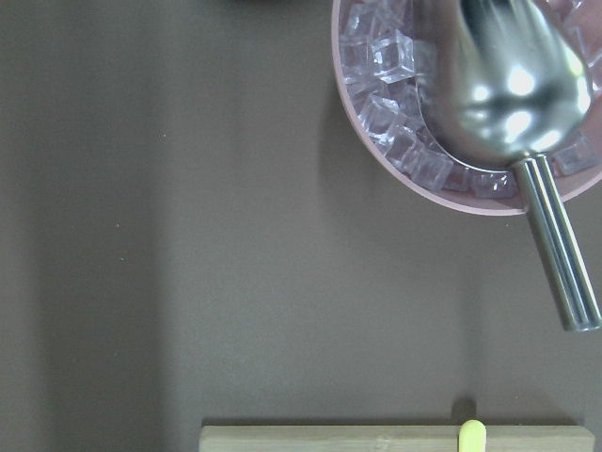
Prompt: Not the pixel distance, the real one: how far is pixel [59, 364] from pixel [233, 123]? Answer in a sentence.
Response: The vector from pixel [59, 364] to pixel [233, 123] has a length of 226 mm.

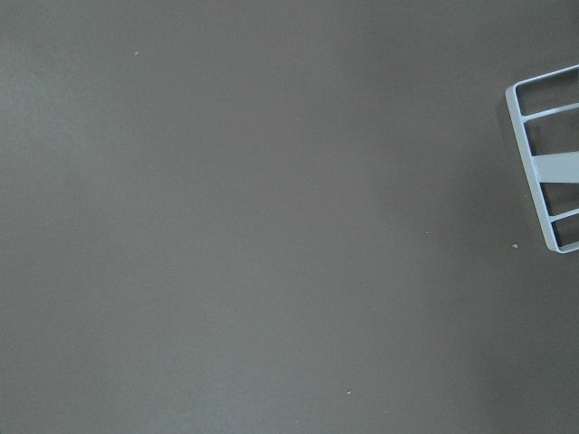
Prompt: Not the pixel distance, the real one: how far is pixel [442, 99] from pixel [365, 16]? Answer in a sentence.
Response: The vector from pixel [442, 99] to pixel [365, 16] has a length of 86 mm.

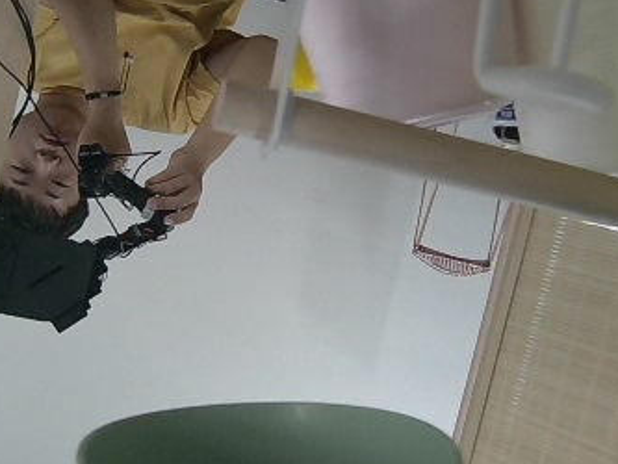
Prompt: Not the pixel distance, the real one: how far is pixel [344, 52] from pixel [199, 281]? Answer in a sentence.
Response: The vector from pixel [344, 52] to pixel [199, 281] has a length of 2338 mm.

